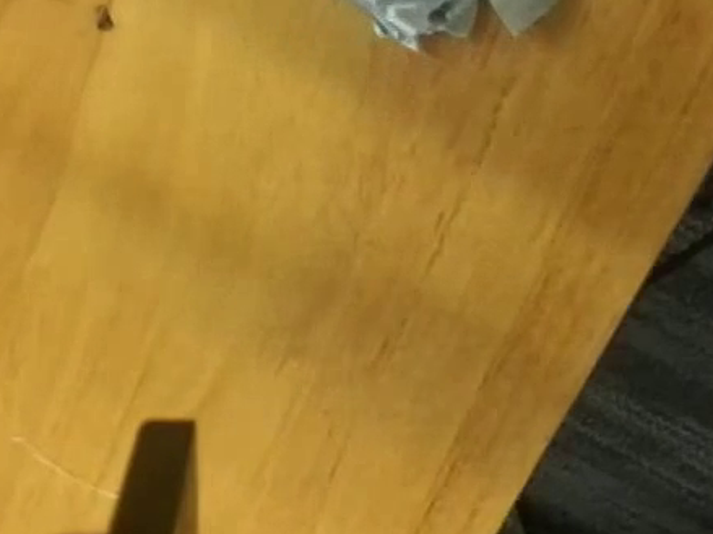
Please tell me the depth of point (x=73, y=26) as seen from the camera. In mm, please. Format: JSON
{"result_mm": 289}
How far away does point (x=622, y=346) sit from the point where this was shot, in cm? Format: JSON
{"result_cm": 125.2}
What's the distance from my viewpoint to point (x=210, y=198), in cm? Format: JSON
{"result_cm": 30.0}
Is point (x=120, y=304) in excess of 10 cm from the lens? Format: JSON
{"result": true}
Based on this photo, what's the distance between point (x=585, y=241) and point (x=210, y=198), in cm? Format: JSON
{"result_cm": 9.3}
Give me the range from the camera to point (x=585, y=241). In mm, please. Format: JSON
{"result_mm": 288}
